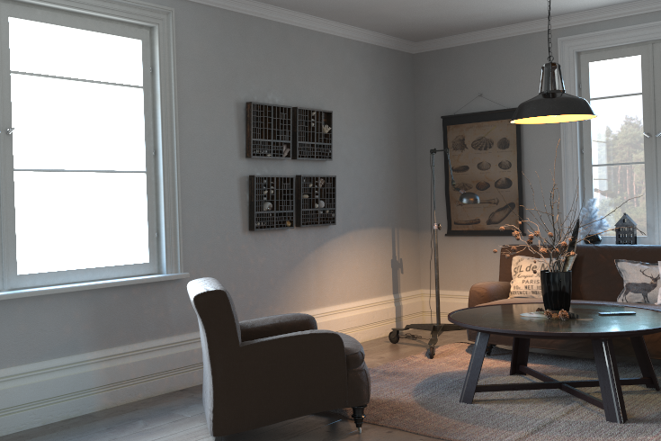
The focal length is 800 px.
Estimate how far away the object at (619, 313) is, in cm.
476.8
